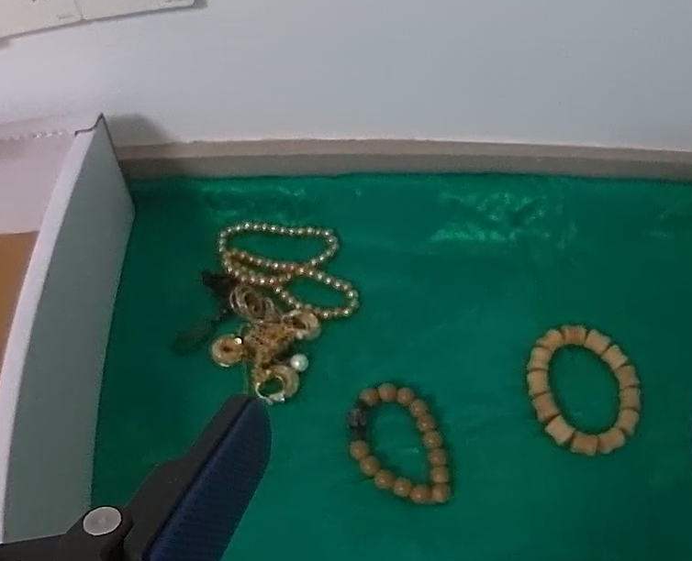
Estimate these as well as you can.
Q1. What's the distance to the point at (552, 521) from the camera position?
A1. about 301 millimeters

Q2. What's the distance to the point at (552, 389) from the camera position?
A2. about 350 millimeters

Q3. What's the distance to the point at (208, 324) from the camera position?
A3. about 382 millimeters

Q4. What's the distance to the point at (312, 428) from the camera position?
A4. about 342 millimeters

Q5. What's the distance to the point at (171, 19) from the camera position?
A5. about 337 millimeters

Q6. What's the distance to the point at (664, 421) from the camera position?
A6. about 332 millimeters

